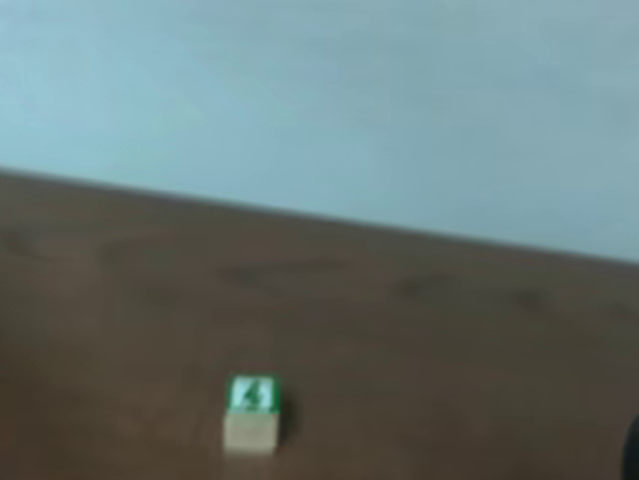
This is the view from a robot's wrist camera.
1. Ignore everything else; how wide is the block at (x=252, y=419)?
(A) 6 cm
(B) 24 cm
(C) 3 cm
(D) 12 cm
(C)
2. Check the length of the block at (x=252, y=419).
(A) 4 cm
(B) 3 cm
(A)
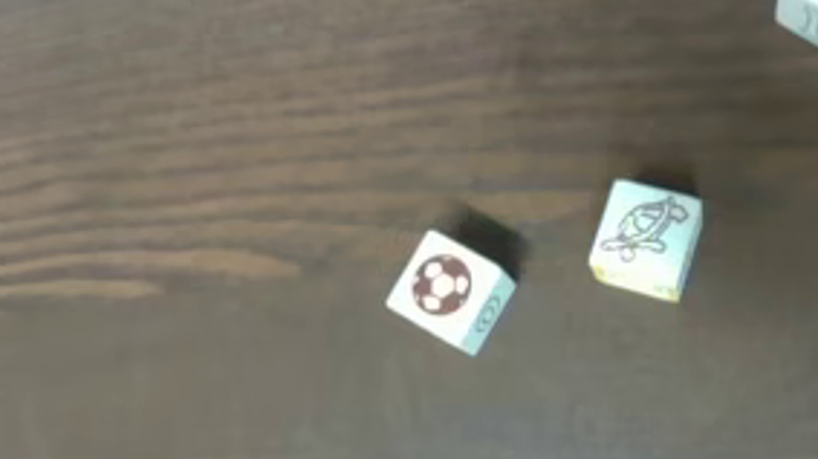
3. Ignore everything else; how wide is the white block at (x=452, y=293)?
(A) 8 cm
(B) 4 cm
(B)
